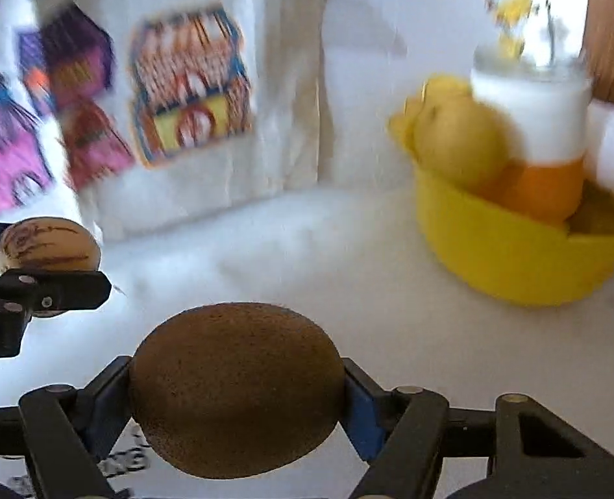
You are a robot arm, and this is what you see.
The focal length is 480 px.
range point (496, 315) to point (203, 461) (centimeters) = 26.1
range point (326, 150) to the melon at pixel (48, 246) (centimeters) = 24.0
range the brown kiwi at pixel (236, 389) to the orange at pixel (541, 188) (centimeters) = 24.5
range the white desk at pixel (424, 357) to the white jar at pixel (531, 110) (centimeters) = 16.3
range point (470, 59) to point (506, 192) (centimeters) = 16.2
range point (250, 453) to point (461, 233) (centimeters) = 22.3
